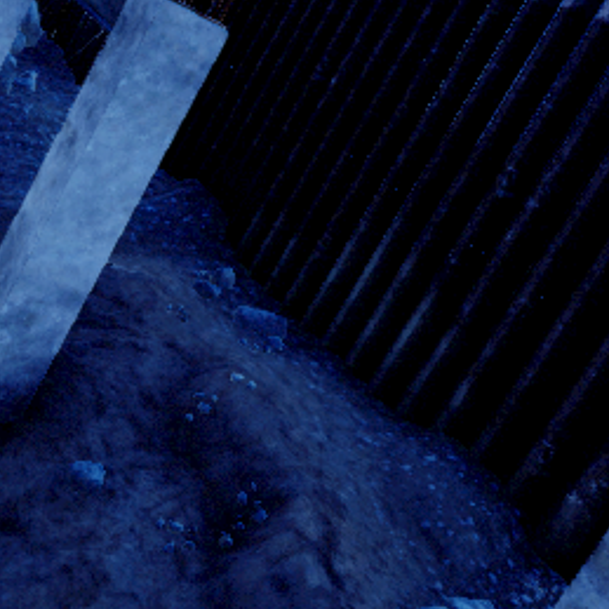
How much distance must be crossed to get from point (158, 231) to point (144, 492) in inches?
222

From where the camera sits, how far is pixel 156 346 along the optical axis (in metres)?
7.98

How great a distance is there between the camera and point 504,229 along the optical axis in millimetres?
8167

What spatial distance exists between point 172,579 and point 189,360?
8.90 ft

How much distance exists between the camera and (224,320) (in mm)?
9144

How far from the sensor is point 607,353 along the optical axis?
275 inches

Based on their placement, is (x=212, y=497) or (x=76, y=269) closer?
(x=76, y=269)

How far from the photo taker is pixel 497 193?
320 inches

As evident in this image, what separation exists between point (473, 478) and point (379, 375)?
70.9 inches

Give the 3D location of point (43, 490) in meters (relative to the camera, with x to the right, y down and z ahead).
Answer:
(-1.99, 1.35, 6.08)

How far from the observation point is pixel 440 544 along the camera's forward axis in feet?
22.1

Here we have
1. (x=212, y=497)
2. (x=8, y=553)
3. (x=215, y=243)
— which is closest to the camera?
(x=8, y=553)

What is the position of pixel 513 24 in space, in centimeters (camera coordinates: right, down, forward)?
(245, -328, 833)

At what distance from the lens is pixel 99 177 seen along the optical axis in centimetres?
570

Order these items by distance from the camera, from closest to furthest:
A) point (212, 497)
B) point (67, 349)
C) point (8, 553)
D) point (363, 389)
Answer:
point (8, 553)
point (212, 497)
point (67, 349)
point (363, 389)

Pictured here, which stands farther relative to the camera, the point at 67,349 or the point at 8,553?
the point at 67,349

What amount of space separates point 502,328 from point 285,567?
3443 millimetres

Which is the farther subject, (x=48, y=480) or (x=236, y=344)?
(x=236, y=344)

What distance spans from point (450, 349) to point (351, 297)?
163 centimetres

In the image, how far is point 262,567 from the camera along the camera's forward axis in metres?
5.67

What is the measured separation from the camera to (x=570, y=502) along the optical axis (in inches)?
278

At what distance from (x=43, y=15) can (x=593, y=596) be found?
22059mm

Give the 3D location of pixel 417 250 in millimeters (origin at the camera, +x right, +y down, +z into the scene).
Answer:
(1318, -680, 8824)
